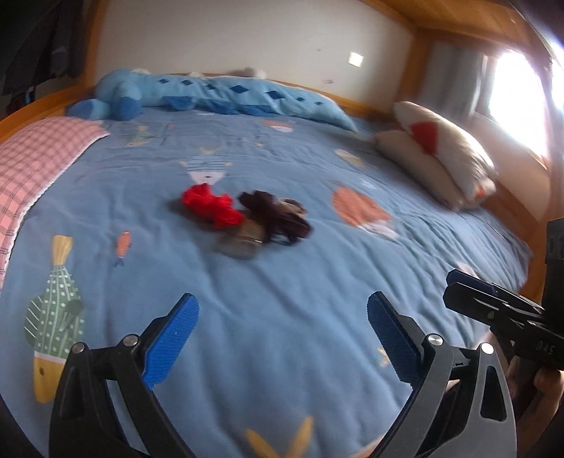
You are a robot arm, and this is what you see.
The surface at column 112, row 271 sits 19.6 cm from the camera.
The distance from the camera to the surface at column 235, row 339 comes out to 18.9 cm.
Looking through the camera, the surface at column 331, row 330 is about 21.7 cm away.
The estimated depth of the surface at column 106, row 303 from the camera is 16.7 cm.
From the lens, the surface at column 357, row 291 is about 26.6 cm away.
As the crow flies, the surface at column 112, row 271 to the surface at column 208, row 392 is 17.4 cm.
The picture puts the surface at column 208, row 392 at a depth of 14.4 cm.
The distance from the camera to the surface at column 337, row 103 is 116.4 cm.
